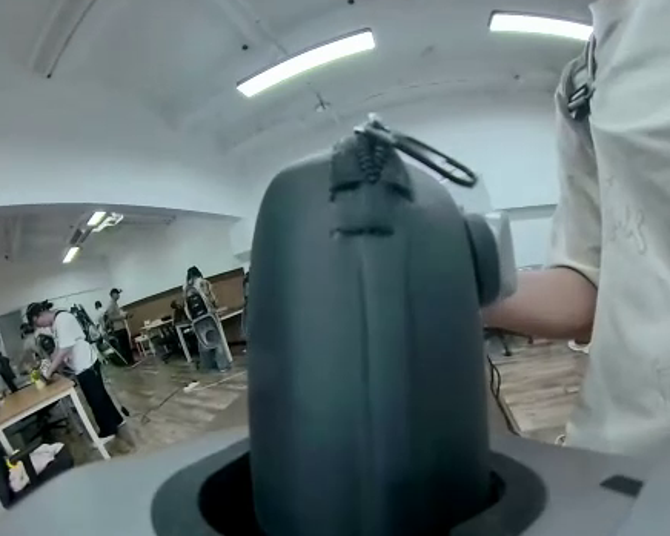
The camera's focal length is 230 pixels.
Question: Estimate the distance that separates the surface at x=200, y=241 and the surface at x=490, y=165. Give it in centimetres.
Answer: Approximately 471.1 cm.

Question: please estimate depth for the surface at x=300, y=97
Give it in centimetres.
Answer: Approximately 266.5 cm.

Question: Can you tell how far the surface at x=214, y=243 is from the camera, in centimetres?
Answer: Approximately 392.4 cm.

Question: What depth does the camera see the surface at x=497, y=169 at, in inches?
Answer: Approximately 99.8 in.

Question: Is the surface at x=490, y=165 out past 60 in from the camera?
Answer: Yes.

